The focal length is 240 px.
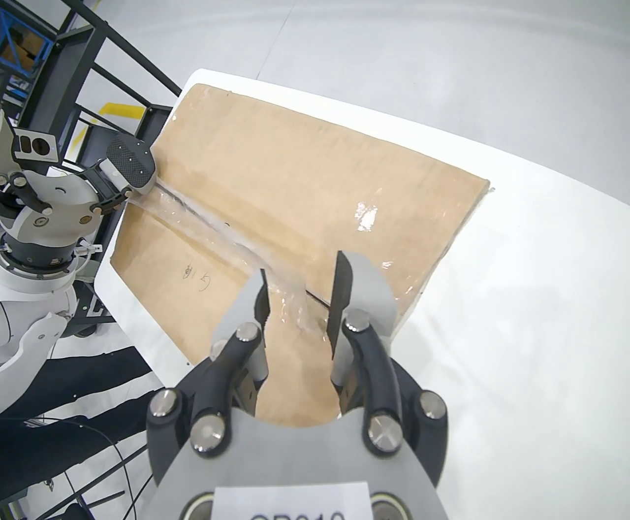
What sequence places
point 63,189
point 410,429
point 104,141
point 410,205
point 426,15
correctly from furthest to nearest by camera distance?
point 104,141, point 426,15, point 63,189, point 410,205, point 410,429

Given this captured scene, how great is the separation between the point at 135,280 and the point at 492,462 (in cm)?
44.3

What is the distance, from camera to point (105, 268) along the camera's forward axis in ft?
1.829

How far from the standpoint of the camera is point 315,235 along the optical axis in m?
0.185

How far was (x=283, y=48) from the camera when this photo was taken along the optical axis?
48.09 inches

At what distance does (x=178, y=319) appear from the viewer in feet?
0.745

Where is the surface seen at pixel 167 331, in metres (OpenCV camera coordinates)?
(-0.133, 0.067, 0.230)

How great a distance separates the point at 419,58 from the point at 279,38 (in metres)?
0.791

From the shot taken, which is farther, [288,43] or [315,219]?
[288,43]

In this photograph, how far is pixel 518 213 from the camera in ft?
0.857

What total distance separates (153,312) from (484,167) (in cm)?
41.3

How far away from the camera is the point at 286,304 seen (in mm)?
186

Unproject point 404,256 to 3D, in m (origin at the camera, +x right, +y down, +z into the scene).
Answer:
(0.065, -0.002, 0.155)

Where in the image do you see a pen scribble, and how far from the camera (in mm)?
(198, 276), 227 mm

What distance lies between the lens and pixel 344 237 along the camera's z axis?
0.576ft

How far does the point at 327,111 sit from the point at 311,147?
238mm

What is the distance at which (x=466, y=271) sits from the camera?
27.7 centimetres

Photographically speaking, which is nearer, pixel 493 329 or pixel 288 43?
pixel 493 329
